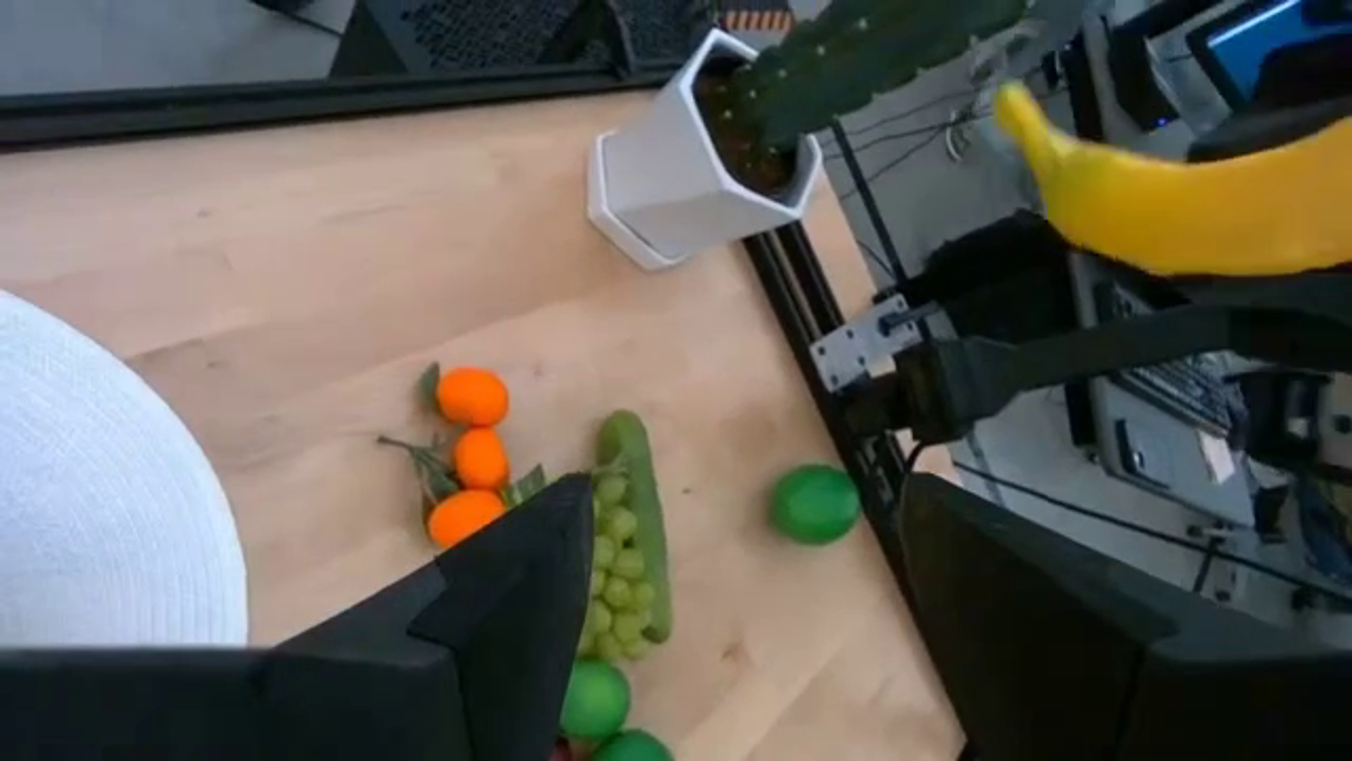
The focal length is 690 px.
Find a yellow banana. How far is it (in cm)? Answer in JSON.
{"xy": [1247, 214], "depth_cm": 16.7}
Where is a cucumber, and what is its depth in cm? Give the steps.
Pixel: (622, 440)
Opposite edges: (613, 412), (669, 635)
Size in pixels = sqrt((669 - 613)**2 + (635 - 412)**2) = 230 px
Physical size ~ 16.1 cm
Depth = focal length * physical size / size in pixels = 690 * 16.1 / 230 = 48.3 cm
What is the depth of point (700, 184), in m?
0.470
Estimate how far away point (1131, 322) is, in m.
0.548
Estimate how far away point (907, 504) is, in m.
0.102
